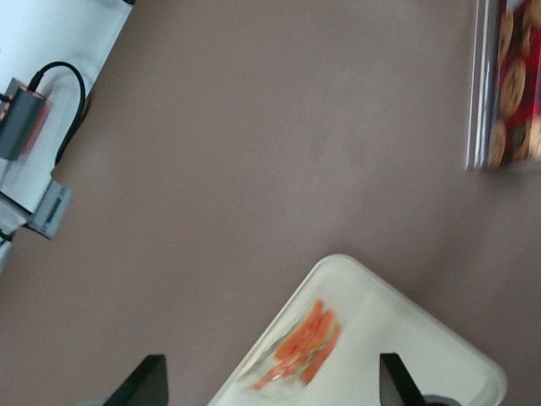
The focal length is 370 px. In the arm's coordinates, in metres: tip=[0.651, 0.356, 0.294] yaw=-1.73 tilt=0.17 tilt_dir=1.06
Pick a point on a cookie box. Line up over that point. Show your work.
Cookie box: pixel (534, 81)
Spot straight below the gripper: (332, 258)
Offset right in the picture ≈ 0.177 m
Offset up in the picture ≈ 0.162 m
Picture right, in the arm's axes = (cos(yaw), sin(yaw)) = (cos(-1.73), sin(-1.73)) = (-0.159, -0.987)
Picture up, in the arm's axes = (-sin(yaw), cos(yaw)) = (0.987, -0.159)
Move = offset right × picture right + offset up × picture up = 0.177 × (-0.159, -0.987) + 0.162 × (0.987, -0.159) = (0.132, -0.200) m
Target = tip + move = (0.651, 0.356) + (0.132, -0.200) = (0.783, 0.156) m
Distance to move = √(0.132² + (-0.200)²) = 0.240 m
Already lined up (within 0.02 m)? 0.240 ≥ 0.02, so no
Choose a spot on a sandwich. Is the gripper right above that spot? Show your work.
Sandwich: pixel (300, 350)
Spot straight below the gripper: (332, 258)
Offset right in the picture ≈ -0.040 m
Offset up in the picture ≈ -0.115 m
Picture right, in the arm's axes = (cos(yaw), sin(yaw)) = (cos(-1.73), sin(-1.73)) = (-0.159, -0.987)
Picture up, in the arm's axes = (-sin(yaw), cos(yaw)) = (0.987, -0.159)
Move = offset right × picture right + offset up × picture up = -0.040 × (-0.159, -0.987) + (-0.115) × (0.987, -0.159) = (-0.107, 0.058) m
Target = tip + move = (0.651, 0.356) + (-0.107, 0.058) = (0.544, 0.414) m
Distance to move = √((-0.107)² + 0.058²) = 0.122 m
Lined up (within 0.02 m)? 0.122 ≥ 0.02, so no
